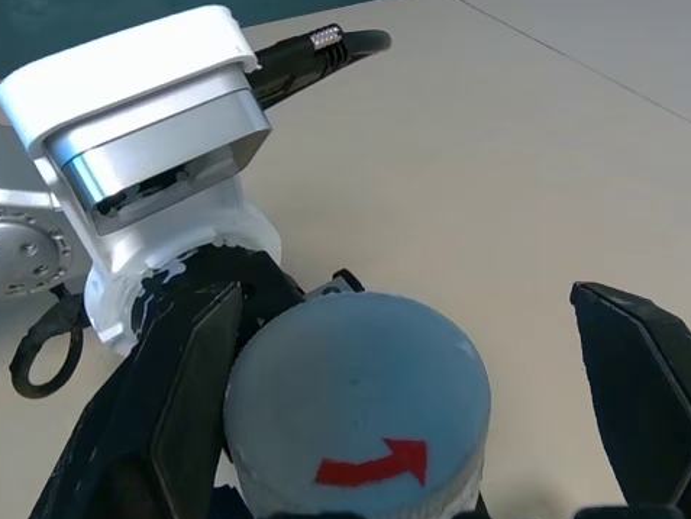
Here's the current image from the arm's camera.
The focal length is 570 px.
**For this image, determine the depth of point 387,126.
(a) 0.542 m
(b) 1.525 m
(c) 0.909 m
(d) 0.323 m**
a

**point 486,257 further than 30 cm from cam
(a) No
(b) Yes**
b

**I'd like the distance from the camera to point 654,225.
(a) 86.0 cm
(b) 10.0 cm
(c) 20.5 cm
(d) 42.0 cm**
d

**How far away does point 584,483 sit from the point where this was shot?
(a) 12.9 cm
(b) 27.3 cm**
b

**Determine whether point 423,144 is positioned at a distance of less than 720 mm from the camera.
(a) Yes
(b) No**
a

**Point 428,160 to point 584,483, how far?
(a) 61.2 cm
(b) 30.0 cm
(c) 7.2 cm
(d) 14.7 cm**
b

